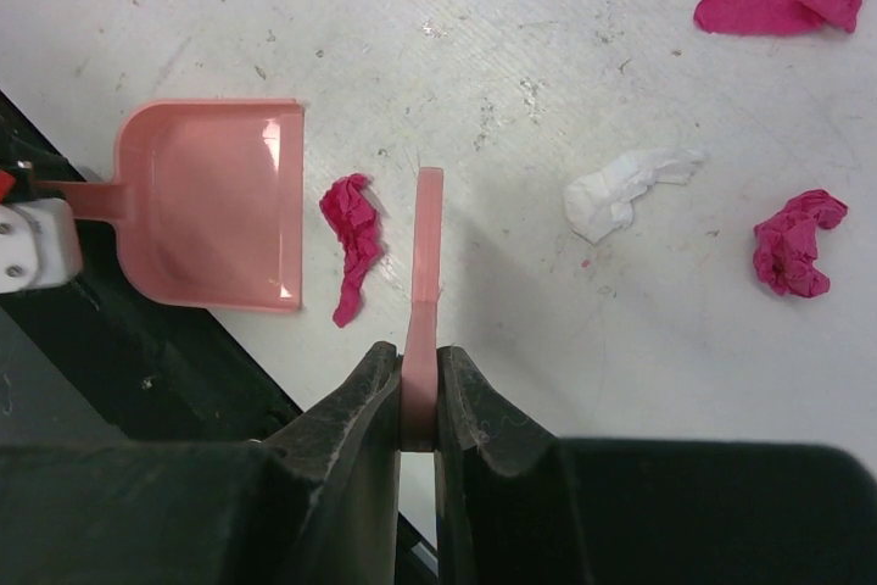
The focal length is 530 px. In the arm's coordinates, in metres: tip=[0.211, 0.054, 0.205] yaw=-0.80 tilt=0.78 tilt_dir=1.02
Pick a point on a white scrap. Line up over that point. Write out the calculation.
White scrap: at (601, 194)
Going straight down, the gripper lands at: (493, 283)
Gap right in the image ≈ 0.063 m
Gap up in the image ≈ 0.056 m
Image right, in the arm's axes = (cos(yaw), sin(yaw)) = (cos(-0.80), sin(-0.80)) = (0.697, -0.717)
Image up, in the arm's axes = (-sin(yaw), cos(yaw)) = (0.717, 0.697)
Move = gap right * image right + gap up * image up = 0.063 * (0.697, -0.717) + 0.056 * (0.717, 0.697) = (0.084, -0.006) m
New position = tip + move = (0.211, 0.054) + (0.084, -0.006) = (0.295, 0.048) m
Distance to move = sqrt(0.084^2 + (-0.006)^2) = 0.084 m
Lined up already (within 0.02 m)? 0.084 >= 0.02, so no
